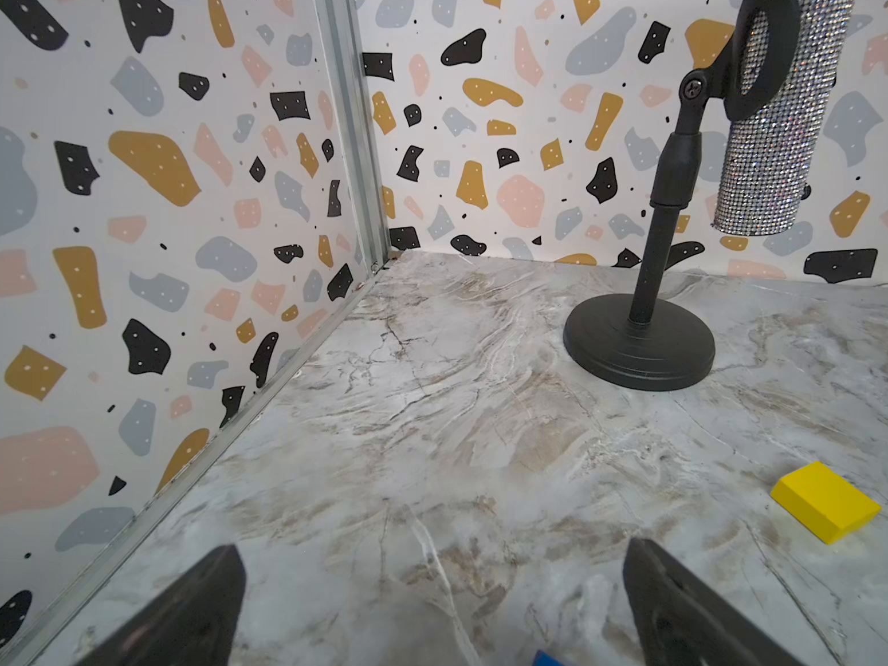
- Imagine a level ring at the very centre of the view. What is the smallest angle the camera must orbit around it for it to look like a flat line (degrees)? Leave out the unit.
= 34
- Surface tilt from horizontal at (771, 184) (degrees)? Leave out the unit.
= 86
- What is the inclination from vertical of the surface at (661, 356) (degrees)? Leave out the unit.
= 79
